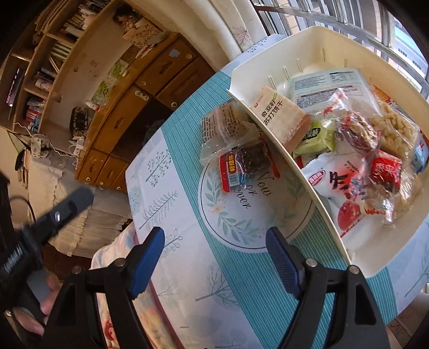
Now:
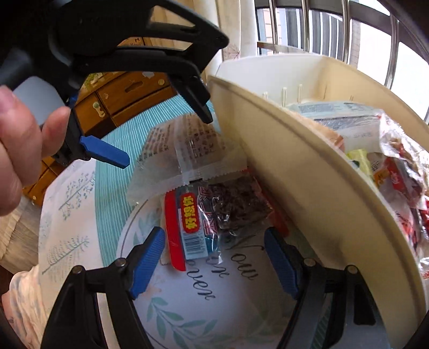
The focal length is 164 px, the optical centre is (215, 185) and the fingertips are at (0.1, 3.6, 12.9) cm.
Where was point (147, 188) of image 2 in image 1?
[210, 156]
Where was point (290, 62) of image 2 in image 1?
[284, 45]
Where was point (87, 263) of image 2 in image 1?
[178, 206]
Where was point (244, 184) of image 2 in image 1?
[258, 147]
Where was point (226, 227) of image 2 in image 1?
[248, 170]
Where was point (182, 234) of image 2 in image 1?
[228, 174]
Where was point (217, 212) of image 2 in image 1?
[244, 163]
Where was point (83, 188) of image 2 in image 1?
[162, 162]
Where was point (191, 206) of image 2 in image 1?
[232, 160]
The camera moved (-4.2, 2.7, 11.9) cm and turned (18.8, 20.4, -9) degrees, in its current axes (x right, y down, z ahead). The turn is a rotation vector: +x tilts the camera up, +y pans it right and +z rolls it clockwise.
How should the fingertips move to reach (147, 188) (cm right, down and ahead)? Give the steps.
Match in image 1: (210, 156)
Lens distortion: too large to triangulate
Depth by eye ≈ 12.4 cm
Right of the camera ≈ -5.5 cm
Down from the camera ≈ 0.2 cm
Offset = (right, down, depth) − fingertips = (-5.5, 0.2, 12.4) − (0.1, 3.6, 12.9) = (-5.6, -3.4, -0.5) cm
Between the fingers? no
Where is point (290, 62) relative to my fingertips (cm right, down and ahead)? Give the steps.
Match in image 1: (284, 45)
Lens distortion: large, but it has little effect on this depth
Corrected for the turn = (284, 45) rotated by (-18.8, -20.4, 9) degrees = (228, 132)
Disparity in y = 132 − 62 = 70 px
Pixels from centre = 132 − 185 = -53 px
Depth = (focal length × move down − pixels from centre × move ahead) / disparity = (164 × 2.7 − (-53) × 11.9) / 70 = (442.8 − (-630.7)) / 70 = 1073.5 / 70 = 15.3 cm
Right of the camera ≈ 9.9 cm
Down from the camera ≈ -16.1 cm
Offset = (right, down, depth) − fingertips = (9.9, -16.1, 15.3) − (0.1, 3.6, 12.9) = (9.8, -19.7, 2.4) cm
Between the fingers? no
